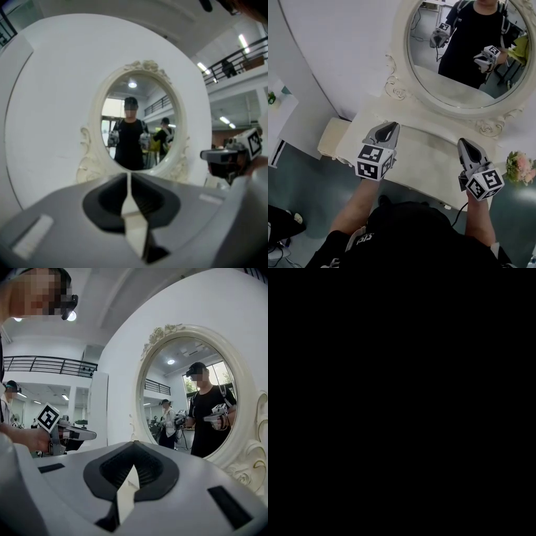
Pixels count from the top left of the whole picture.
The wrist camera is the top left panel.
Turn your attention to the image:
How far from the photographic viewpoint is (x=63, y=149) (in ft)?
0.975

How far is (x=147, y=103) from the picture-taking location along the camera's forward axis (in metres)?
0.445

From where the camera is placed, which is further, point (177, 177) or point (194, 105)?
point (194, 105)

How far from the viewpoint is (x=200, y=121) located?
0.530 m

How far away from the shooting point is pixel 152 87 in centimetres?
44.8

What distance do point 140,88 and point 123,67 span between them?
0.147 metres

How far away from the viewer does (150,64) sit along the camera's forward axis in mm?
367

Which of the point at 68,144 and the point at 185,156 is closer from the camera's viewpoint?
the point at 68,144

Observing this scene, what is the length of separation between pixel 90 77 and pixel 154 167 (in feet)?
1.998

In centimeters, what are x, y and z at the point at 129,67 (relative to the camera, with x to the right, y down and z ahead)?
(-1.8, -35.3, 34.4)

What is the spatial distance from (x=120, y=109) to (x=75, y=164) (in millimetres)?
360

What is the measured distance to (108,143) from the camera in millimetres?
363

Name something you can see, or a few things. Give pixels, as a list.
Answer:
- mirror (134, 125)

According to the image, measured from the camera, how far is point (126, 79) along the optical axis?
383mm

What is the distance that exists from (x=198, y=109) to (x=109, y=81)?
2.179 ft

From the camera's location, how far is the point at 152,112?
1.487 feet

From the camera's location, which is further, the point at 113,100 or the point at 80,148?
the point at 113,100

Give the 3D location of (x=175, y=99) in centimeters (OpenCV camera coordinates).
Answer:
(26.2, -21.6, 44.4)
